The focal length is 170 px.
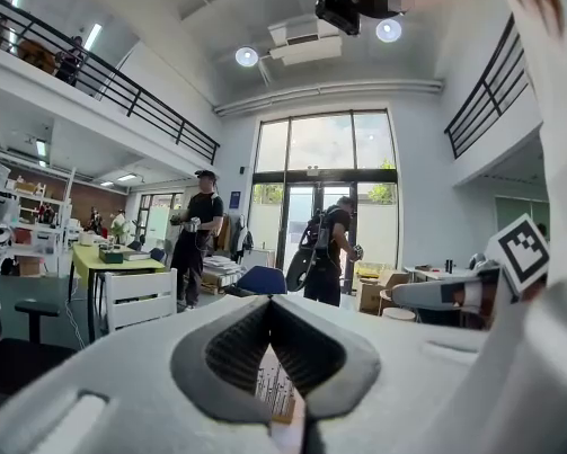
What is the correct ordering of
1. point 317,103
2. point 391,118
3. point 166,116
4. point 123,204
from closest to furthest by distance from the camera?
point 166,116 → point 391,118 → point 317,103 → point 123,204

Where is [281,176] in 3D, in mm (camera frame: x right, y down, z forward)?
(-49, -1287, 4182)

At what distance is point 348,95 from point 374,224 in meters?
3.272

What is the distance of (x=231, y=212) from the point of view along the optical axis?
4.187 metres

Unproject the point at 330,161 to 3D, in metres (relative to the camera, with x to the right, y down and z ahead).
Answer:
(1.154, -1.559, 3.856)

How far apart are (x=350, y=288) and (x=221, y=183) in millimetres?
4155

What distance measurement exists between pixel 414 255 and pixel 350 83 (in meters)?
4.017

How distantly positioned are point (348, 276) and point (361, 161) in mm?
2606

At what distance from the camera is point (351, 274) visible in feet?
11.627

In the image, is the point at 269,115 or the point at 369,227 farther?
the point at 269,115

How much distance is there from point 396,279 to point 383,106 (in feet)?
13.192

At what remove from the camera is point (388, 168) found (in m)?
3.401

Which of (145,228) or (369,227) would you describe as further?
(145,228)

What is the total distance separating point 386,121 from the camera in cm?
348.5

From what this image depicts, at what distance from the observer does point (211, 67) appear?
346.7cm

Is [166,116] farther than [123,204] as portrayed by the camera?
No

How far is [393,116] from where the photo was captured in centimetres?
321.9

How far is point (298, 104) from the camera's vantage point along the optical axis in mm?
3870

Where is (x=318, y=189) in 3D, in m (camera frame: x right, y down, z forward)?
(0.828, -0.869, 3.906)

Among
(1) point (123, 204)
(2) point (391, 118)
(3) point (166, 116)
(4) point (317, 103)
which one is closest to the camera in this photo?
(3) point (166, 116)

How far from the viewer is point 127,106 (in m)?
1.976

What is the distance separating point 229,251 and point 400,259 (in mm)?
3620

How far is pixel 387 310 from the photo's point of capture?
2129mm
